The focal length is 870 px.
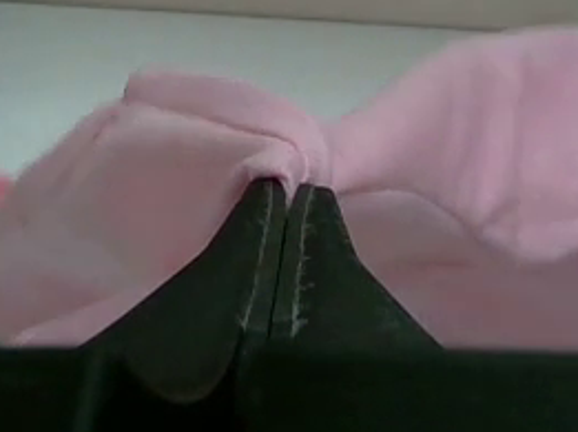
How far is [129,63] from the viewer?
2.233 feet

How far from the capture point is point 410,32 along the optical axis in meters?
0.794

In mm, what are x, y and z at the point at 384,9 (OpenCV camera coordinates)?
(88, -190, 784)

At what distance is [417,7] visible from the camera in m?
0.788

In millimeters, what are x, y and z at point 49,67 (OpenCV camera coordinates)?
(-181, -113, 656)

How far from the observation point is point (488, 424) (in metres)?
0.033

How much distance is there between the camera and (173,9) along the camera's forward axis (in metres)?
0.743

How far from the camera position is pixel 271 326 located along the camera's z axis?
8.8 cm

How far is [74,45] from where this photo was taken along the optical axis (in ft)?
2.202

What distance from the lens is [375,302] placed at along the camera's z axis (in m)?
0.093

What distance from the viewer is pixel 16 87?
641mm

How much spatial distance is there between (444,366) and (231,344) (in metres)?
0.049

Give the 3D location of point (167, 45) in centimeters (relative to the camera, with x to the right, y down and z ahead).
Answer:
(-9.9, -13.9, 69.9)
